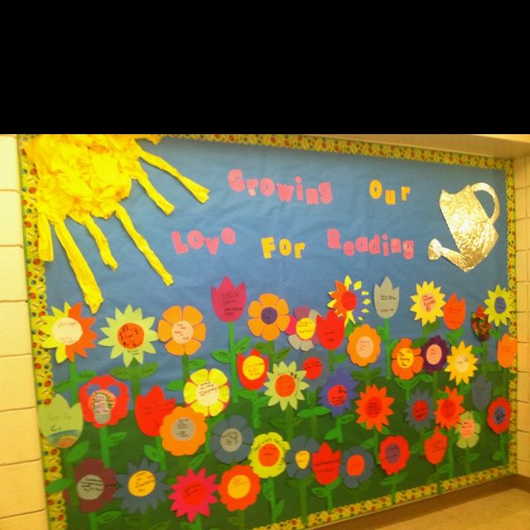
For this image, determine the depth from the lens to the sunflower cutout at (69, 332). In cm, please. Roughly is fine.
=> 192
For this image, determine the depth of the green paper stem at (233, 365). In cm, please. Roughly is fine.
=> 214
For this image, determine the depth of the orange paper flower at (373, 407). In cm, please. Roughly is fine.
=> 237
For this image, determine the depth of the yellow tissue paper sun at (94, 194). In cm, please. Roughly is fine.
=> 197
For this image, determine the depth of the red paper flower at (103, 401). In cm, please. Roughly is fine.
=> 196
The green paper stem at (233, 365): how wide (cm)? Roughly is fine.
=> 3
